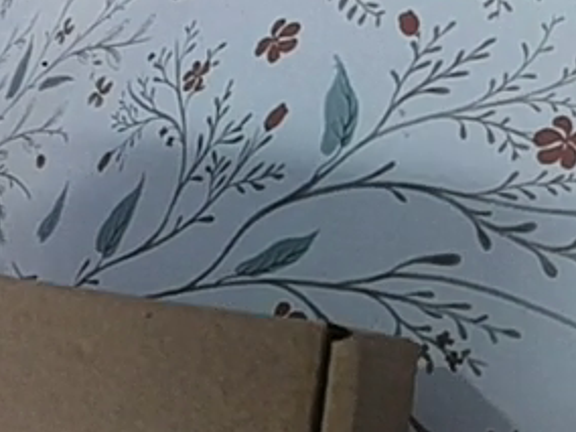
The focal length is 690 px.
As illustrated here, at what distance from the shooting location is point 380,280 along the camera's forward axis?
173 mm

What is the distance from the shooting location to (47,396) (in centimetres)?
11.5

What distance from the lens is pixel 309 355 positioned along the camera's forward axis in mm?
101

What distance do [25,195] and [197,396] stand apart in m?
0.22

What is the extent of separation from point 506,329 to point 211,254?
0.10m

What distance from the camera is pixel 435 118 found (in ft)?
0.59

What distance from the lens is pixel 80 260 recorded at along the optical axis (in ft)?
0.83

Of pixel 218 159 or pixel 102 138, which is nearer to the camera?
pixel 218 159

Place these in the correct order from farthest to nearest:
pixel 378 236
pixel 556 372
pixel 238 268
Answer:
pixel 238 268
pixel 378 236
pixel 556 372

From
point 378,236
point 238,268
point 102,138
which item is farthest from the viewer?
point 102,138

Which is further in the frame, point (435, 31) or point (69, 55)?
point (69, 55)

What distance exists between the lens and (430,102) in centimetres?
18.1

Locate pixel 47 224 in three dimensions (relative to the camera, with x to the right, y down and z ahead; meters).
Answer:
(-0.099, 0.001, 0.275)

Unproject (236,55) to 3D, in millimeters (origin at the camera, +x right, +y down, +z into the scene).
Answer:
(-19, -55, 235)

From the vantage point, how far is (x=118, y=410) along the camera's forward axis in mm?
109

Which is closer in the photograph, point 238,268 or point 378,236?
point 378,236

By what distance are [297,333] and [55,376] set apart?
4.5cm

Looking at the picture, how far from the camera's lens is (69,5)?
0.33 meters

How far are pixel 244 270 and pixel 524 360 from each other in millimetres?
88

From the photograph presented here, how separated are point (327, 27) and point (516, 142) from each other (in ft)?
0.26

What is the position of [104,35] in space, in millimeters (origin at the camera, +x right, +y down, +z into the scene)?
(-82, -80, 294)

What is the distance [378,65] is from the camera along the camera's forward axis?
0.20 metres
